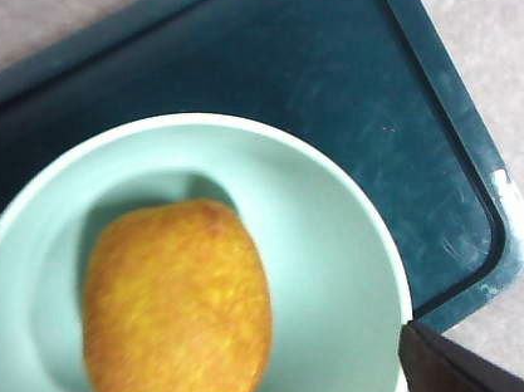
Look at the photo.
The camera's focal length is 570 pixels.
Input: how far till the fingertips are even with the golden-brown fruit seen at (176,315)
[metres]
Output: Still 0.032 m.
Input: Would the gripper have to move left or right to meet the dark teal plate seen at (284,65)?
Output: Right.
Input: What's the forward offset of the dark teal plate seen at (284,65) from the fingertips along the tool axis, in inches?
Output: The dark teal plate seen at (284,65) is 4.6 in ahead.
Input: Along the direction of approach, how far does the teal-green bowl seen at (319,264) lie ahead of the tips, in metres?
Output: Approximately 0.063 m.
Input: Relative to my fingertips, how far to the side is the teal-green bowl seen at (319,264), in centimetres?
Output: That's 4.1 cm to the right.
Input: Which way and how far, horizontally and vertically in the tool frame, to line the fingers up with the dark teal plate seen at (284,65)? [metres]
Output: The sideways and vertical offset from the gripper's axis to the dark teal plate seen at (284,65) is 0.034 m to the right and 0.044 m up.
